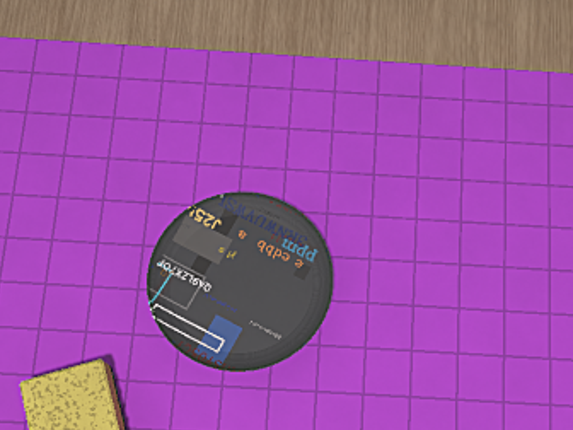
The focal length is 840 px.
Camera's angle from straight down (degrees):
20 degrees
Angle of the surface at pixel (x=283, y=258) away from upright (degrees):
90 degrees
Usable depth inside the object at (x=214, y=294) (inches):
0.4 inches
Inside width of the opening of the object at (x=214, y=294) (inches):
6.2 inches
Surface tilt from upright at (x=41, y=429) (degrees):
89 degrees
